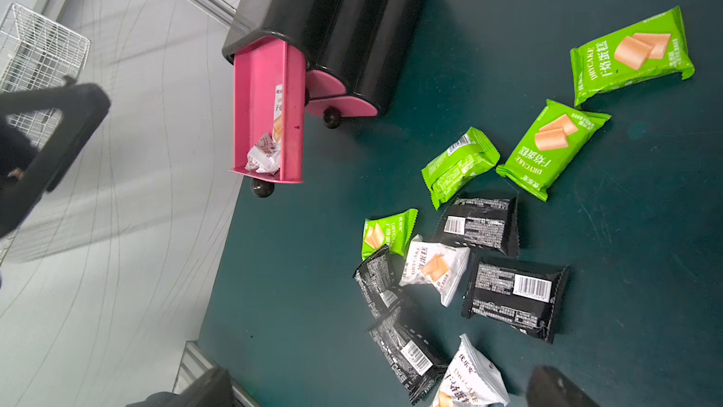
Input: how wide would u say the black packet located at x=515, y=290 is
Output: 5.2 cm
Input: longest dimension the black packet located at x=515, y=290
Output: 7.5 cm
